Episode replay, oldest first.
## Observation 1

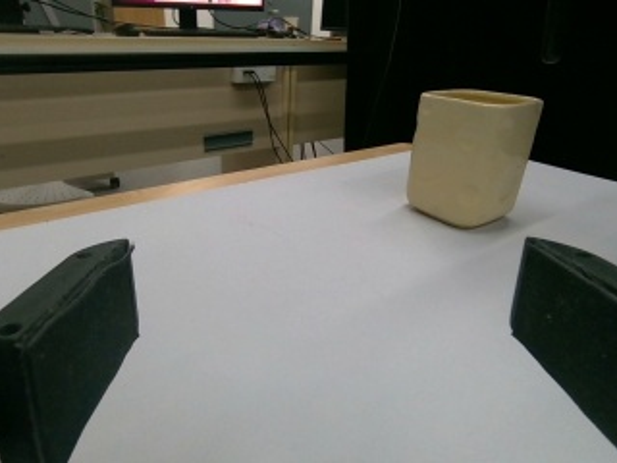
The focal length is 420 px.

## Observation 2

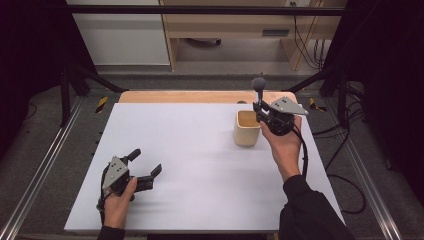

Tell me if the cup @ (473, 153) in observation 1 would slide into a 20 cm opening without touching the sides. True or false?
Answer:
true
